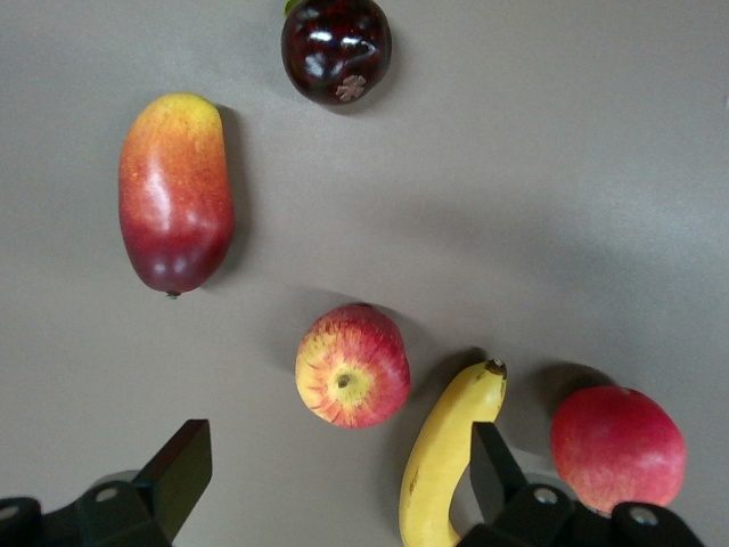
If the long banana and the apple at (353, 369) swapped places, which one would move rightward in the picture, the long banana or the apple?
the apple
In a horizontally flipped copy of this photo, is the long banana to the left or right of the apple?
left
